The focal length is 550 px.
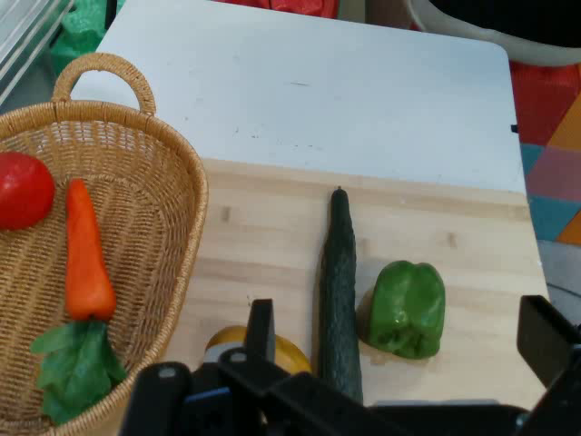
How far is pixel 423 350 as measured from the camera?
19.07 inches

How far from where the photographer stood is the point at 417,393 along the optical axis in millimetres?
487

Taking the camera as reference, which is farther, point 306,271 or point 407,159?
point 407,159

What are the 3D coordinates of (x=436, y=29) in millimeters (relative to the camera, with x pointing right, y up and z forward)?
(225, 292, 859)

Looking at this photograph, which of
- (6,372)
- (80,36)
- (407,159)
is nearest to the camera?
(6,372)

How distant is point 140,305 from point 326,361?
0.18m

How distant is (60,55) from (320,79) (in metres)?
0.38

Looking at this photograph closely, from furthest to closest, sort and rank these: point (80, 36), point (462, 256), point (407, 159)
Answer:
point (80, 36) → point (407, 159) → point (462, 256)

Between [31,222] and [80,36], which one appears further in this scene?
[80,36]

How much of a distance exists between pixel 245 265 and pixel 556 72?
630 millimetres

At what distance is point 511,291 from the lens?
552mm

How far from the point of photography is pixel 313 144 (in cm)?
66.6

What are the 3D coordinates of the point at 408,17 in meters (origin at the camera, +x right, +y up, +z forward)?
(0.189, 0.321, 0.887)

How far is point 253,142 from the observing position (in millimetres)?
664

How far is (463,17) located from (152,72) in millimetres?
464

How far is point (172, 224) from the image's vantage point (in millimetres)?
560

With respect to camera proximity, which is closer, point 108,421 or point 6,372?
point 108,421

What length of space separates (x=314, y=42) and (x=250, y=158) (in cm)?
25.1

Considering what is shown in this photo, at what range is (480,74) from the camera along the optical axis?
77.2cm

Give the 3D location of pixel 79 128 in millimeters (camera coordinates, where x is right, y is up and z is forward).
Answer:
(-225, 95, 589)

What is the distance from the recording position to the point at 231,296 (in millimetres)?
531

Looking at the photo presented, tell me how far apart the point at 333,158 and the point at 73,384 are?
371 mm

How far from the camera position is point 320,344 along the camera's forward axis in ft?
1.58
